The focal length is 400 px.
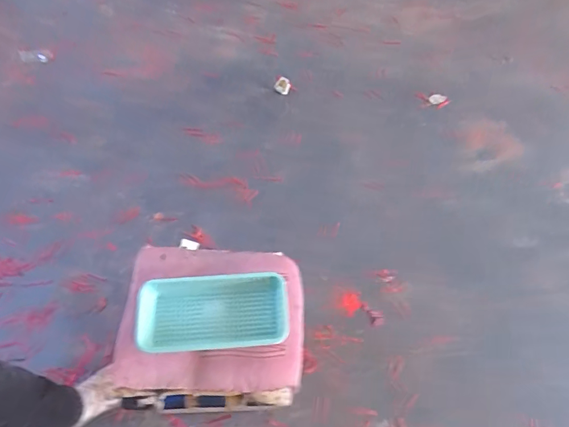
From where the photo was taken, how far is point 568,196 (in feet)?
4.05

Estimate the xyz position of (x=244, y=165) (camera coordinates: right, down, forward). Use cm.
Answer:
(-12.5, -15.2, 127.2)

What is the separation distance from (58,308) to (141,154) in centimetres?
52.7

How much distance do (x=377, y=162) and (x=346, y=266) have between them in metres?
0.35

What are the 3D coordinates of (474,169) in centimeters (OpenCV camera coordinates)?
(59.5, -13.6, 126.0)

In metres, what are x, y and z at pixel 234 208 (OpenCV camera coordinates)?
(-0.144, -0.014, 1.167)

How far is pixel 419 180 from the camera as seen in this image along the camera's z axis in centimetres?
122.6

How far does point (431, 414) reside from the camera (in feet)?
3.15

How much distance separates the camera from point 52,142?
4.488 feet

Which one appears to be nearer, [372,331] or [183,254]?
[183,254]

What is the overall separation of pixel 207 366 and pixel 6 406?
35.9 centimetres

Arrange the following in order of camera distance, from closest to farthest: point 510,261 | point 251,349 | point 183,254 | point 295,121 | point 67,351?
point 251,349 → point 183,254 → point 67,351 → point 510,261 → point 295,121

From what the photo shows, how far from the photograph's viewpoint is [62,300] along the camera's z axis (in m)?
1.06

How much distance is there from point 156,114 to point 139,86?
0.16 metres

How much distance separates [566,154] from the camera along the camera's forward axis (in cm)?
131.4

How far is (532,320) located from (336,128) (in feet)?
2.67

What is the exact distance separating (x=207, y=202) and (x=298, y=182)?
0.904ft

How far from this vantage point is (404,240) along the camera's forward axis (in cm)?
113.6

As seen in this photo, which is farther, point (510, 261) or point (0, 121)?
point (0, 121)

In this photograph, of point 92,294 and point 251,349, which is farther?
point 92,294

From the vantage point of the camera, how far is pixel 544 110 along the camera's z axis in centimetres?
141.6

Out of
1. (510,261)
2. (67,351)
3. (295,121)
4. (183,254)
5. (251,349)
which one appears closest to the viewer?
(251,349)

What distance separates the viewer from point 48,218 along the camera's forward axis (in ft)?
3.90
